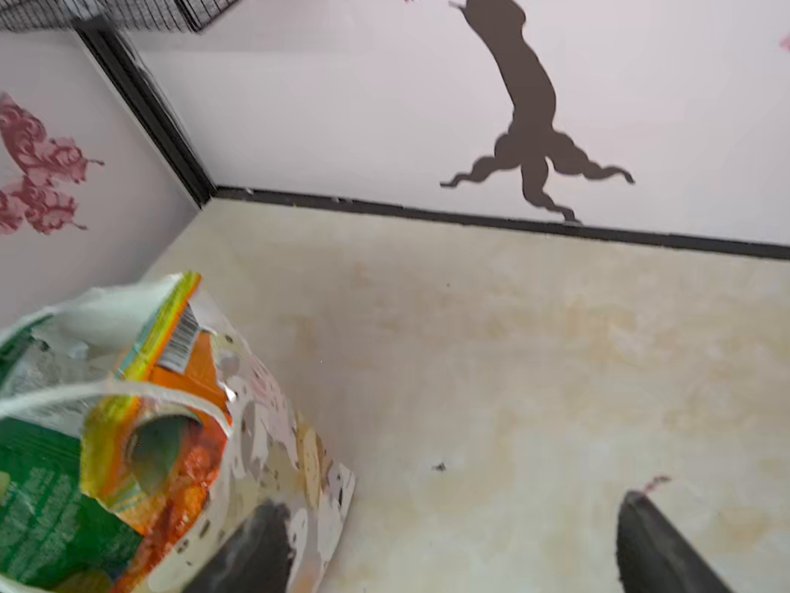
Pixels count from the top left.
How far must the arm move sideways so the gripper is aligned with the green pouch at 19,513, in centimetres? left 23.2
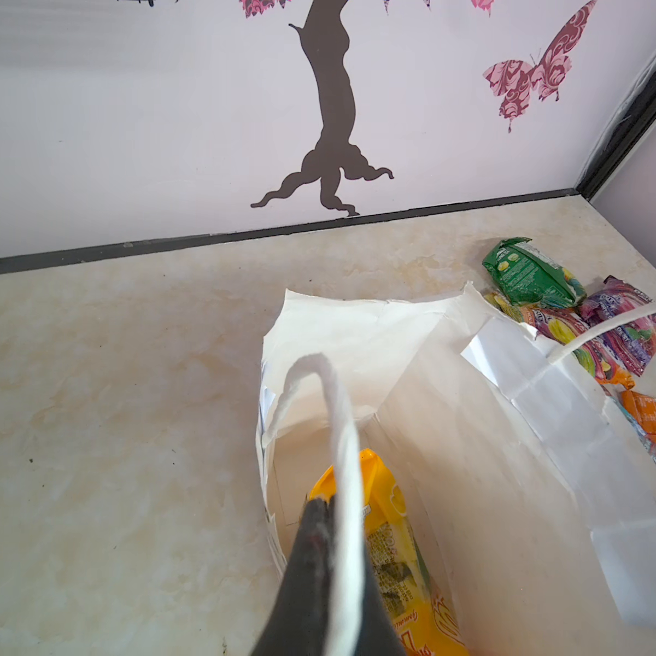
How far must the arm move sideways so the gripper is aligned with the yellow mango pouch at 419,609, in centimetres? right 7.0
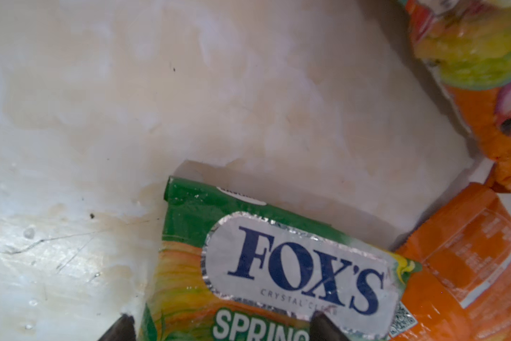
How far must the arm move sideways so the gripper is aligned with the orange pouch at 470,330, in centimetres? right 14.5
